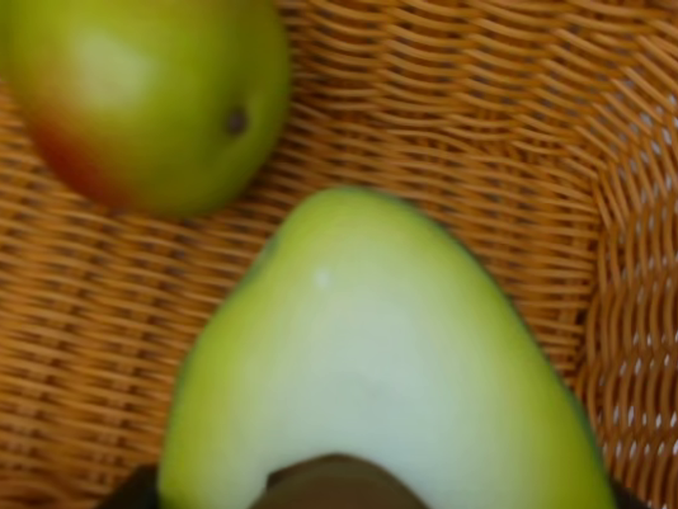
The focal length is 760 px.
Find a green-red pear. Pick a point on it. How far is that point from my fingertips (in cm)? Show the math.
Where the fingertips would meet: pixel (374, 507), depth ≈ 12.0 cm
Green-red pear: pixel (145, 95), depth ≈ 16.3 cm
Ahead = object depth − fingertip depth = 16.3 − 12.0 = 4.3 cm
Right of the fingertips ≈ -4.7 cm
Down from the fingertips ≈ -7.6 cm
Straight-line distance = √(ahead² + right² + down²) = √(4.3² + (-4.7)² + (-7.6)²) = 9.9 cm
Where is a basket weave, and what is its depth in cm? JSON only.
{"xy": [43, 344], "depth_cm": 21.7}
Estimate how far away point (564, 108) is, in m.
0.23
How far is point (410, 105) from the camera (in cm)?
23.2
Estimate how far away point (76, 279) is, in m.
0.22
